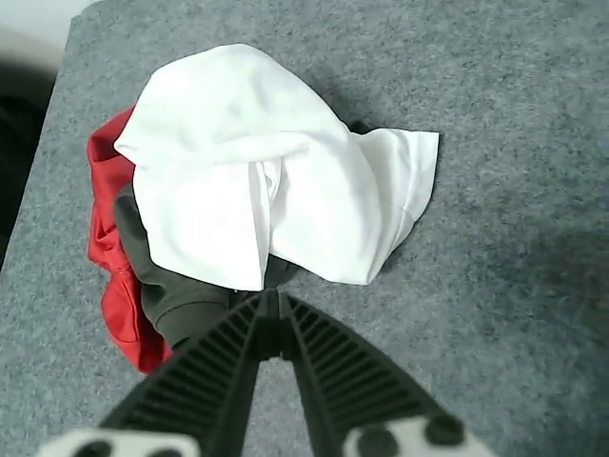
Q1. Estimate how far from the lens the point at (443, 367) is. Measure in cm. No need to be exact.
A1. It's 26 centimeters away.

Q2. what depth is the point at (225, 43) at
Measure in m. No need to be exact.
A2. About 0.43 meters.

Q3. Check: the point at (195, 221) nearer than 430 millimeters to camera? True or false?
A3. true

